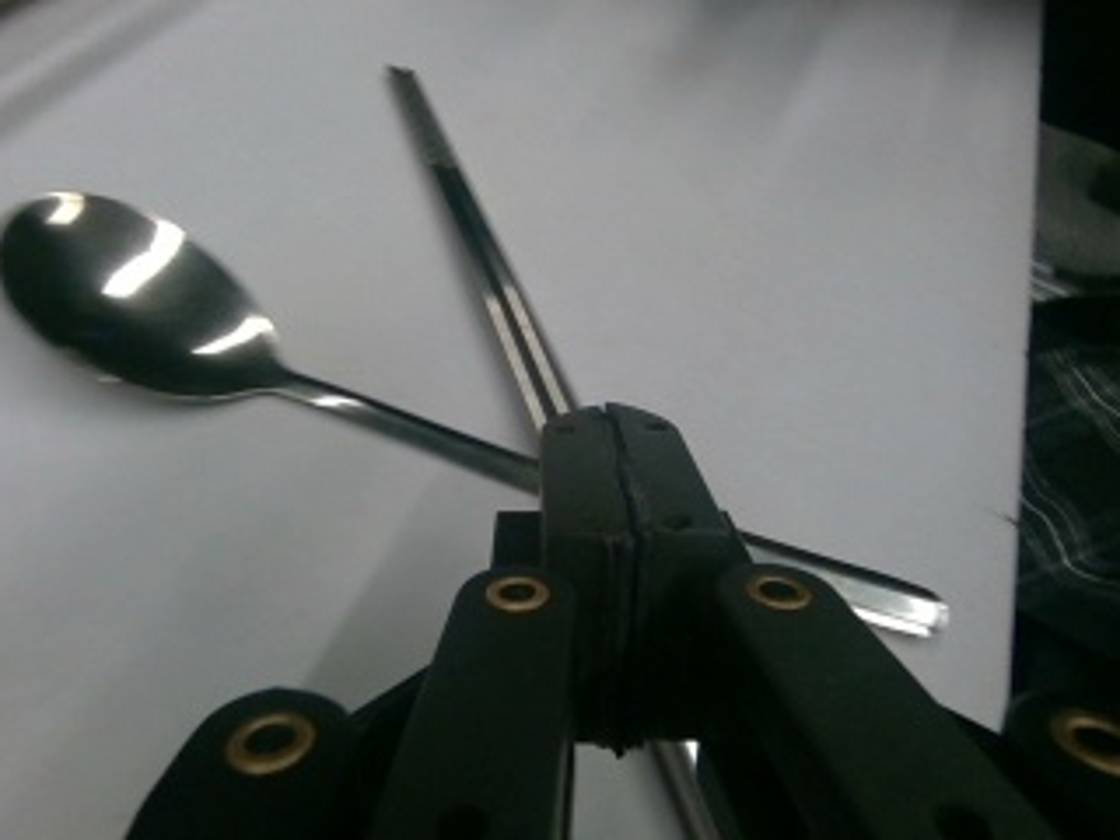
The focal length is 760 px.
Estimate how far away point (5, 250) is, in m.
0.130
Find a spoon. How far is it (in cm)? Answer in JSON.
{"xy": [117, 288], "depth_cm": 13.4}
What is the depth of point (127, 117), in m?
0.180
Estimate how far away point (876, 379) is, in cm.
17.5
